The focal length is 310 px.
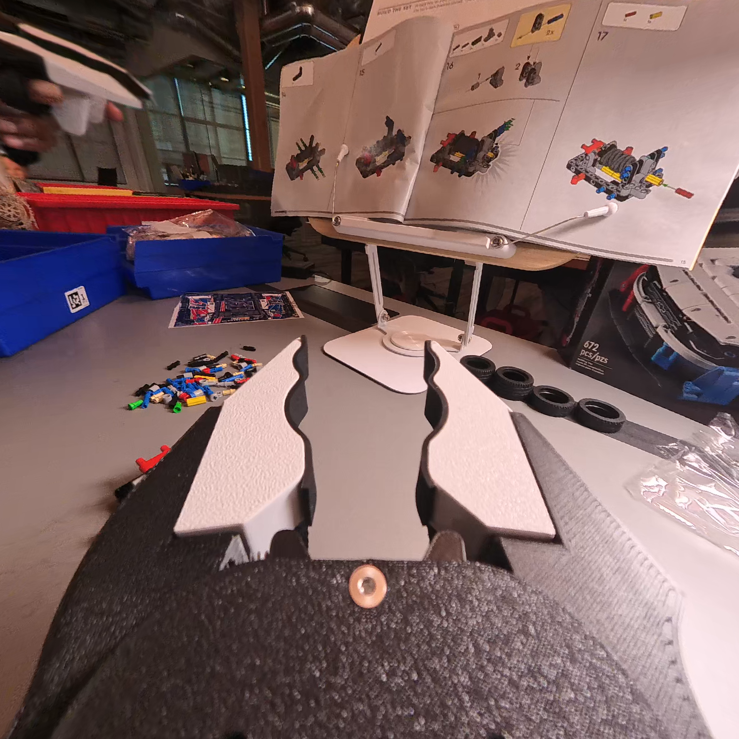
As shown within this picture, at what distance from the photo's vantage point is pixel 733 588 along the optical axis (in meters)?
0.19

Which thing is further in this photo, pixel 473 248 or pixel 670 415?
pixel 670 415

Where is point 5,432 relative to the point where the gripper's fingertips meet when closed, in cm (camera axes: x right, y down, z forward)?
(-30.8, 6.8, 11.0)

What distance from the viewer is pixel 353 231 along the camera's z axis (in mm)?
376

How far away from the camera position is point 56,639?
4.7 centimetres

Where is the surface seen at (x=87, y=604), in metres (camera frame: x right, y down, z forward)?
(-0.046, 0.038, 0.051)

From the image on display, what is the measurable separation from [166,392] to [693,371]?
1.818 ft

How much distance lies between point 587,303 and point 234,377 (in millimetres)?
455

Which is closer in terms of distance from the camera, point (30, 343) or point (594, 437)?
point (594, 437)

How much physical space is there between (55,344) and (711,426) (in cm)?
75.5

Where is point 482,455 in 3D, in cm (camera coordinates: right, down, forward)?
(2.8, 2.1, 7.7)

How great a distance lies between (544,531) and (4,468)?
35.4cm

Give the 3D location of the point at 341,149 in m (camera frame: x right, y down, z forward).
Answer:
(-0.034, -0.270, 0.381)

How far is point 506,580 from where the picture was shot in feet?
0.17

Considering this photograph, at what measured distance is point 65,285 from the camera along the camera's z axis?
434mm

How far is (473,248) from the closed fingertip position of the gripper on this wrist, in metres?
0.21

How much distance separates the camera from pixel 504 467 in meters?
0.07

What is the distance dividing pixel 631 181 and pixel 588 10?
0.14m

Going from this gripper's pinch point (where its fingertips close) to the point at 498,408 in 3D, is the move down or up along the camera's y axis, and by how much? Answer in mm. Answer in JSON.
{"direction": "down", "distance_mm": 26}

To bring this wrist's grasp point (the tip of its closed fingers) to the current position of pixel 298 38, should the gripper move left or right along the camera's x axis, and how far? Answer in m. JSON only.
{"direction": "left", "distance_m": 0.950}

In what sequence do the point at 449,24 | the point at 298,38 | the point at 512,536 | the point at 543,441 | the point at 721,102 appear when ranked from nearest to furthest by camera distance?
1. the point at 512,536
2. the point at 543,441
3. the point at 721,102
4. the point at 449,24
5. the point at 298,38

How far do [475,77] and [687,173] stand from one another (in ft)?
0.67

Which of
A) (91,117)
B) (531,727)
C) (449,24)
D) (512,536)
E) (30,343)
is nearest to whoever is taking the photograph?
(531,727)

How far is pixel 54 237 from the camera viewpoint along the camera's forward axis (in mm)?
529

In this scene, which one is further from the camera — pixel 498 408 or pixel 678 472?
pixel 678 472

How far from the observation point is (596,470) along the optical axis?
26.7 centimetres

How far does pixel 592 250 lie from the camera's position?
268 millimetres
